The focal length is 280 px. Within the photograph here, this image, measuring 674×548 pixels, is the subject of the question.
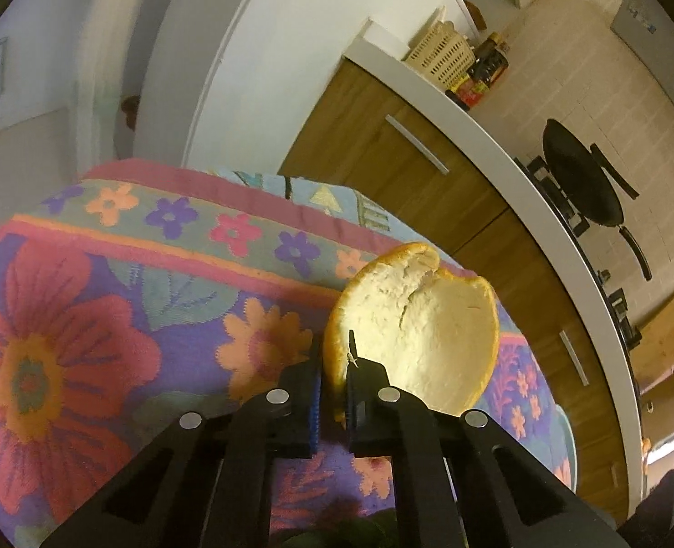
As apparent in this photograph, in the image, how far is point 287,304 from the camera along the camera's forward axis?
14.2 cm

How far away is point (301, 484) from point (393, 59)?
54.0 cm

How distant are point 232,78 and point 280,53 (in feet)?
0.280

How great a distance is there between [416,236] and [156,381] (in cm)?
22.9

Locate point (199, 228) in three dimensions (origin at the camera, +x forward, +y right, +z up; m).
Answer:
(0.137, -0.074, 0.025)

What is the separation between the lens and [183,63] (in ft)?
1.027

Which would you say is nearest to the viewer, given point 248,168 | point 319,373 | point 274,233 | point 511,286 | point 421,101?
point 319,373

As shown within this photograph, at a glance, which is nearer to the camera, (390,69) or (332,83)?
(390,69)

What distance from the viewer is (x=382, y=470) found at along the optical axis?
0.372 ft

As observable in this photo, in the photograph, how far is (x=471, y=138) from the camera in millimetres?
355

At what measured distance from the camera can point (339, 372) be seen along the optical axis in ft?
0.314

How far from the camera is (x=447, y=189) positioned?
421 mm

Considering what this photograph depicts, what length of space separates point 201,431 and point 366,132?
513 millimetres

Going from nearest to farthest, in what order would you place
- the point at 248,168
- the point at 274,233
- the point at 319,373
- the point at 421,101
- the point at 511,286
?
the point at 319,373 → the point at 274,233 → the point at 421,101 → the point at 511,286 → the point at 248,168

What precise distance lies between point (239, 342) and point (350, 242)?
0.106m

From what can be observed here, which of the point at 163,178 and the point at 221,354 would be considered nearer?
the point at 221,354

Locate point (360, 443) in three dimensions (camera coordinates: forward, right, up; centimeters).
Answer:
(6.6, 0.7, -4.6)

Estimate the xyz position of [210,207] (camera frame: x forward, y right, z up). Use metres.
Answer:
(0.148, -0.074, 0.039)

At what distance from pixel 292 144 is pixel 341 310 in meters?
0.569

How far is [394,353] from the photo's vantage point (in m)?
0.130

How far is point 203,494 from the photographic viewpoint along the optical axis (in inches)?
1.93

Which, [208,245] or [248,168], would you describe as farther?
[248,168]

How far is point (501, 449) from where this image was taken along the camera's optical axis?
0.054 m
